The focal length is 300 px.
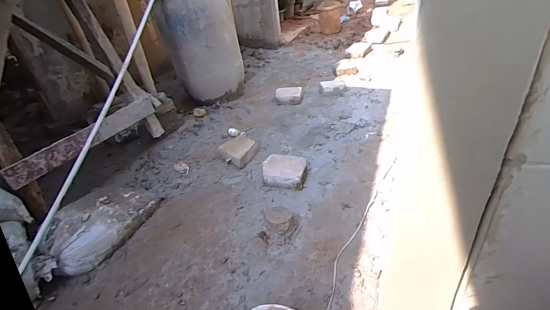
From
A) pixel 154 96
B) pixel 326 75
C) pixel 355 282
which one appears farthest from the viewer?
pixel 326 75

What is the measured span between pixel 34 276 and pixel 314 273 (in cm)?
113.6

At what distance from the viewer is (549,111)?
1.100 feet

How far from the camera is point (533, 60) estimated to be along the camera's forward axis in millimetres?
297

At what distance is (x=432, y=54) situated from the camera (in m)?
0.325

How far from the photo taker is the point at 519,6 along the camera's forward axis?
0.921 feet

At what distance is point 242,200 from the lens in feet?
4.973

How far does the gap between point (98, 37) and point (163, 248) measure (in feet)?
3.462

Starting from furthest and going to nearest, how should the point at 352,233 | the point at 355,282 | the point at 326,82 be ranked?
the point at 326,82 → the point at 352,233 → the point at 355,282

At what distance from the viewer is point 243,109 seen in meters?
2.298

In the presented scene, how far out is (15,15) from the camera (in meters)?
1.534

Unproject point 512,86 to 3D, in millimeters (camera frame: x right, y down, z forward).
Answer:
(249, -72, 315)

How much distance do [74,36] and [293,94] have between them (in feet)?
5.218

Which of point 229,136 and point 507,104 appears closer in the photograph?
point 507,104

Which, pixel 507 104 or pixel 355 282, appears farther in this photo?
pixel 355 282

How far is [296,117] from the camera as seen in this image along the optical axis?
2.171 metres

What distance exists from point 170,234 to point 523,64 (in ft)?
4.362

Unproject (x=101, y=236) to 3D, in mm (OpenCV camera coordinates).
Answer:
(-737, 346, 1274)

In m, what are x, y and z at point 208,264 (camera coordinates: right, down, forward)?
(-0.269, 0.444, 1.216)

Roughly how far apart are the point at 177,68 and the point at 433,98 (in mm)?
2211

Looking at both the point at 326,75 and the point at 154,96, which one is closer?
the point at 154,96

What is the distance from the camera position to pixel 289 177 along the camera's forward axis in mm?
1528

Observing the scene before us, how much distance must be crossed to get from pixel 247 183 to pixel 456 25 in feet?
4.518
